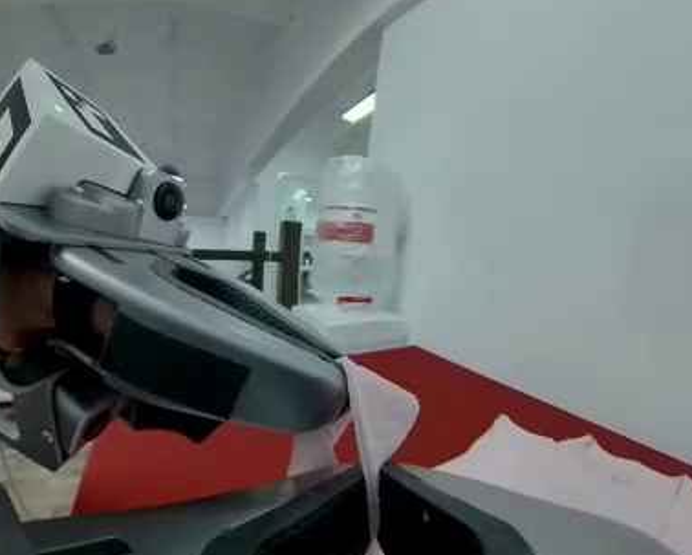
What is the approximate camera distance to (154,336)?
0.220ft

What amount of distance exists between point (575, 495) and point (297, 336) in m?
0.391

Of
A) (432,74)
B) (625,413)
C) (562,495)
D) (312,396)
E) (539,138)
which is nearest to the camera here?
(312,396)

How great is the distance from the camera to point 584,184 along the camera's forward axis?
1.477 feet

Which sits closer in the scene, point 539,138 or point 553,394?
point 553,394

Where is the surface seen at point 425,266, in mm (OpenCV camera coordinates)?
(242, -38, 834)

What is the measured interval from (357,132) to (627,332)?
415.3cm

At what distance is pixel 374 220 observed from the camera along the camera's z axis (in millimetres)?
793

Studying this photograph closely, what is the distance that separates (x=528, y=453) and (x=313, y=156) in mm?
4545

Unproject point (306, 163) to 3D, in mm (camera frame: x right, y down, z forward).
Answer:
(-622, -1776, 4317)

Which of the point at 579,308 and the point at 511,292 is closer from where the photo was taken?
the point at 579,308

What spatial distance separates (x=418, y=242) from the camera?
0.869m

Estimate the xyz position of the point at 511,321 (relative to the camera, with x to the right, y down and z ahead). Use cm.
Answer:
(38.5, 9.2, 57.4)

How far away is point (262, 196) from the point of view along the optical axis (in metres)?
4.337

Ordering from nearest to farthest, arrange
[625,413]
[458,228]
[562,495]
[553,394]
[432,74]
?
[562,495] < [625,413] < [553,394] < [458,228] < [432,74]

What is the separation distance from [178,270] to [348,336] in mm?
661

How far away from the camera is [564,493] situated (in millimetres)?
211

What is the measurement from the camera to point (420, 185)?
34.71 inches

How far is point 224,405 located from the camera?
0.072m

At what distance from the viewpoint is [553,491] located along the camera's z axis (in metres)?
0.216

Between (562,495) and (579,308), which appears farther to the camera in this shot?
(579,308)

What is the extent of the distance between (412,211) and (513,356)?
0.551 m
